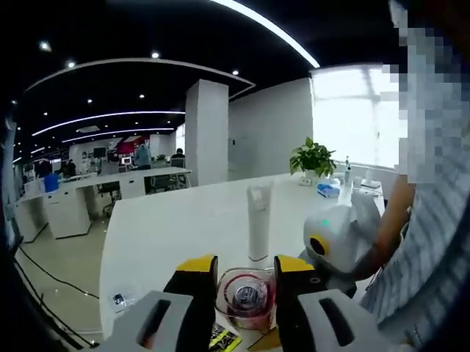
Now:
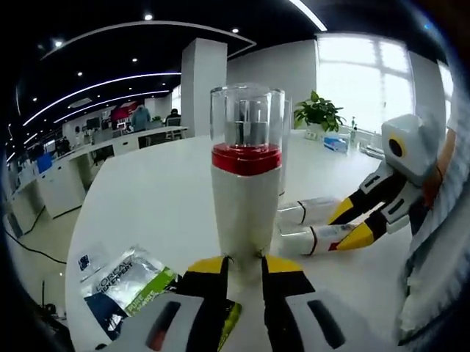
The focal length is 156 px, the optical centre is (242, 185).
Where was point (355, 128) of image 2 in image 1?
[348, 168]
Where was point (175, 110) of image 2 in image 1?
[180, 150]
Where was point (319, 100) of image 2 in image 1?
[313, 145]
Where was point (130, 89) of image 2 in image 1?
[136, 123]
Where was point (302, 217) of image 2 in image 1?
hidden
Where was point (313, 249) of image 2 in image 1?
hidden
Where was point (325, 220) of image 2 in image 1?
hidden
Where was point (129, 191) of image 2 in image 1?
[147, 243]
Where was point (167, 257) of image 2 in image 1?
hidden
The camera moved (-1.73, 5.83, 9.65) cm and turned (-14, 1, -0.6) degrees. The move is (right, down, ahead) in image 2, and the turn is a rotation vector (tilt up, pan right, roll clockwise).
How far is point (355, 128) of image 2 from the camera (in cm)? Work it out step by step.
In image 1: (348, 168)
Lens distortion: too large to triangulate
Depth by eye ≈ 101.1 cm
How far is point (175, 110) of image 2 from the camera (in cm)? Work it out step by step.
In image 1: (180, 150)
Lens distortion: too large to triangulate
Depth by eye ≈ 357.8 cm
